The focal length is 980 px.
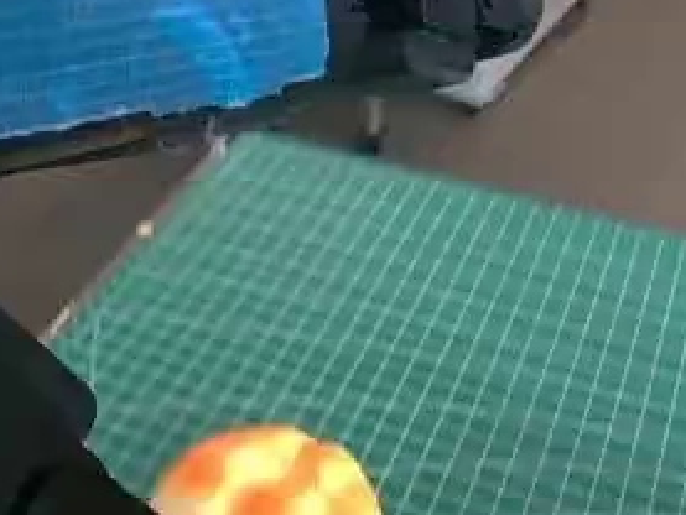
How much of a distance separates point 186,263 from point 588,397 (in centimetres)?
17.7

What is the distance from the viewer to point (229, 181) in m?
0.471

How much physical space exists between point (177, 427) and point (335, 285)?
0.097 metres

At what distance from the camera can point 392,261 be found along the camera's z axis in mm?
426

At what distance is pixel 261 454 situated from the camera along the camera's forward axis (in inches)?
11.19

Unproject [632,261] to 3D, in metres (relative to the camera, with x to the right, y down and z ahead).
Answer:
(0.127, 0.002, 0.428)

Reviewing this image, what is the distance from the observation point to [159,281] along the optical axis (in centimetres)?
41.3

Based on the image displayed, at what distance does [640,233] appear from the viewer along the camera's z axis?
0.444 m

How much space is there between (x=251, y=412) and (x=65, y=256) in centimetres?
111.5

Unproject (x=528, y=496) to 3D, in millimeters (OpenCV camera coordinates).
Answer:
(63, 82, 332)

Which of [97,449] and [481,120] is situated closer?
[97,449]

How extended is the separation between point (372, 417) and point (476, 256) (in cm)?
10.5

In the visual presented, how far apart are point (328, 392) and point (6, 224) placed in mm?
1213

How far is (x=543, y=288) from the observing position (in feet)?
1.359

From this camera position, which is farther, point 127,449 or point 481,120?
point 481,120

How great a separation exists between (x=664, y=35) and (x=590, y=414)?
1.697m

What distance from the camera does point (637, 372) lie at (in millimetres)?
377

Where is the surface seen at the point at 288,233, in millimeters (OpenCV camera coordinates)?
(-25, -10, 440)

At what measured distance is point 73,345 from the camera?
383mm

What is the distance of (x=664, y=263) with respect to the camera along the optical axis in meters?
0.427
